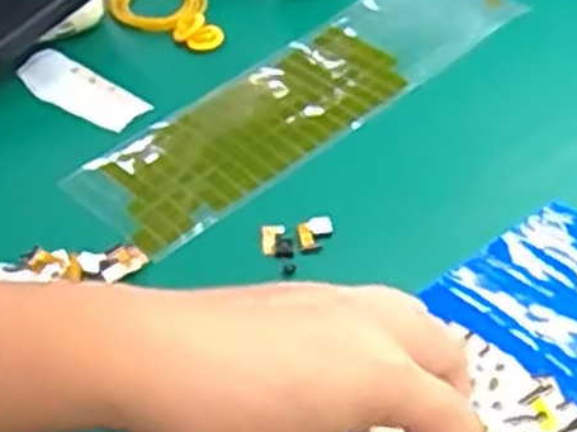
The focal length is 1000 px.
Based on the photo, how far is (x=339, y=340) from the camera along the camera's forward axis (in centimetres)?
29.3

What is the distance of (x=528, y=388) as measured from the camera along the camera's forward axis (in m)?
0.392

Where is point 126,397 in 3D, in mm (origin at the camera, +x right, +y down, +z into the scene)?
(-45, 51, 275)

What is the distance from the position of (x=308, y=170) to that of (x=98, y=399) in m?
0.225

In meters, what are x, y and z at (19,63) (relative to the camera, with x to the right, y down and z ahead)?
(-0.144, -0.081, 0.523)

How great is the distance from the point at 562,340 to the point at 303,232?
117 millimetres

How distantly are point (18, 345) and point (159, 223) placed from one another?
18.0 centimetres

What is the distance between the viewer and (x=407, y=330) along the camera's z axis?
322 mm

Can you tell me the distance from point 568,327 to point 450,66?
0.181 m

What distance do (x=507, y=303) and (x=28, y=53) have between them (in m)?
0.280

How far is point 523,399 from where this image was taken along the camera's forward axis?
0.387 metres

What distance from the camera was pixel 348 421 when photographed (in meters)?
0.286

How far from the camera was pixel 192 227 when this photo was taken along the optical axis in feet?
1.487

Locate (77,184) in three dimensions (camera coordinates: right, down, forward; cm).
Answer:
(-10.2, -1.5, 47.7)

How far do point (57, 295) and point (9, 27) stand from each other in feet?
0.868

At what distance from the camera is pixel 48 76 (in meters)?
0.525

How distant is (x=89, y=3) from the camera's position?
0.540 metres

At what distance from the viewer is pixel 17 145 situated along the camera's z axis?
1.624 feet
